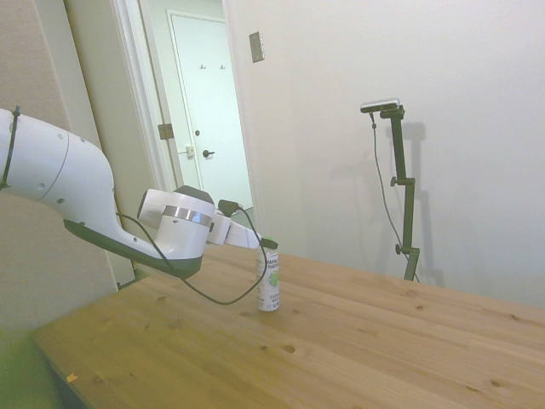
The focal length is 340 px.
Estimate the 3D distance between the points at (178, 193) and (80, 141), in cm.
20.1
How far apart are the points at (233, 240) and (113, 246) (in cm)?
25.8
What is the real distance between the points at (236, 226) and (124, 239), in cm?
24.7
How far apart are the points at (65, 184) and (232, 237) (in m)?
0.349
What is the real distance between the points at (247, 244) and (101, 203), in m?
0.324
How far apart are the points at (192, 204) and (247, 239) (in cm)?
16.1
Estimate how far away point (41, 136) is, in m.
0.433
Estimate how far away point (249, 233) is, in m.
0.742
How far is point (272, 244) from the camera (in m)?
0.867
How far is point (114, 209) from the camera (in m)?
0.528
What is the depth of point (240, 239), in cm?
73.4
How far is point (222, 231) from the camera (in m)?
0.722
